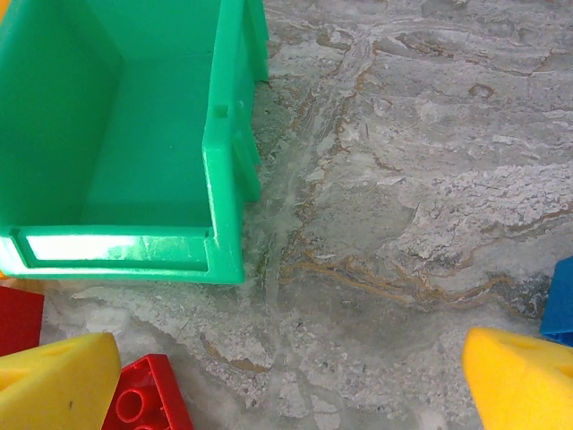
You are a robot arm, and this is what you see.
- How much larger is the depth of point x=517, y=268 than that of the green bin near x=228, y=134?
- 43mm
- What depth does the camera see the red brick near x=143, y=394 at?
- 153mm
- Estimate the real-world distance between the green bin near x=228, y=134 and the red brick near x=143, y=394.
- 119mm
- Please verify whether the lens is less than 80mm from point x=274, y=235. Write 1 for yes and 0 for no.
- 0
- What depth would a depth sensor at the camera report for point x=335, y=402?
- 163mm
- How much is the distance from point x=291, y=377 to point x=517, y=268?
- 126mm
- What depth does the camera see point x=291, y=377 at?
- 169mm
